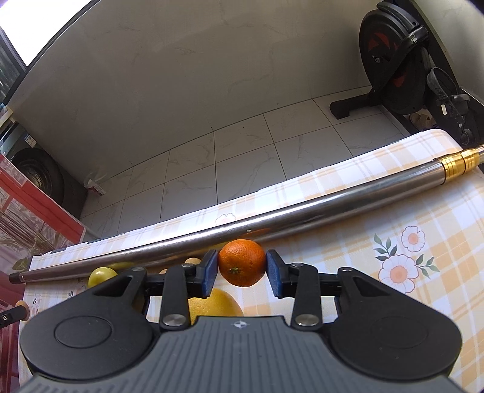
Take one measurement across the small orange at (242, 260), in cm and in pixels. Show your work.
Real span ≈ 2.9 cm
Endpoints: (242, 239), (242, 287)
Span in the image = 287 − 239 = 48 px
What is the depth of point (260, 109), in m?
1.171
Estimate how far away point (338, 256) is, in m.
0.187
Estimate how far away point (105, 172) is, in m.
1.368
